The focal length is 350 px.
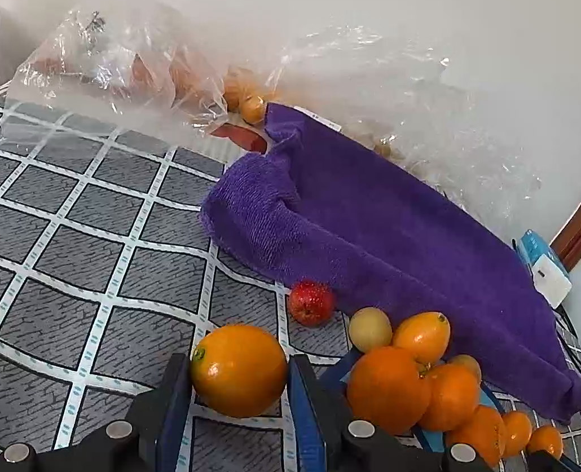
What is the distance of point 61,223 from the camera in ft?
0.485

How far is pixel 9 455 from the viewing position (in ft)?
0.152

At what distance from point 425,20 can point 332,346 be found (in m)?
0.450

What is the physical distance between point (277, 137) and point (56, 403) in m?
0.225

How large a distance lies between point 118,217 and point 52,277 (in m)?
0.054

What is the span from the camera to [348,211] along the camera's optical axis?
0.290 m

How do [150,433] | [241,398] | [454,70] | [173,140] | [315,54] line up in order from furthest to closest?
[454,70] > [315,54] > [173,140] > [241,398] > [150,433]

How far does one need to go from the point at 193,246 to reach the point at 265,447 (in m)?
0.104

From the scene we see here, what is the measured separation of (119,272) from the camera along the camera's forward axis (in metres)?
0.144

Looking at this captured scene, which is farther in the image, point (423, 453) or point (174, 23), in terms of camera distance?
point (174, 23)

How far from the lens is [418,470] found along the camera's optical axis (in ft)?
0.210

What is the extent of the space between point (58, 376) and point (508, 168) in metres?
0.530

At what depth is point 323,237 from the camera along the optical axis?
0.178 meters

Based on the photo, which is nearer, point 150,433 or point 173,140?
point 150,433

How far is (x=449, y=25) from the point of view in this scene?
38.9 centimetres

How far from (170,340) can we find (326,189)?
0.208 metres

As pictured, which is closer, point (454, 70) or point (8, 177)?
point (8, 177)

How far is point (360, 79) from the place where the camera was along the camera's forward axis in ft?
1.307

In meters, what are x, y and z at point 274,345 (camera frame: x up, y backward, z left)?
(-0.037, -0.113, 0.005)

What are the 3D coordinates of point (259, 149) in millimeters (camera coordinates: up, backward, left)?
(83, -323, 28)

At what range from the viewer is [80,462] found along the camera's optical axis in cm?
5.2

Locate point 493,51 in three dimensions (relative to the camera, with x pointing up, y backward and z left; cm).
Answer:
(28.5, -40.6, -31.6)

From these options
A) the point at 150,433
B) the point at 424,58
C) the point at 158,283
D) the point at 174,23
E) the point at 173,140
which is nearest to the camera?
the point at 150,433
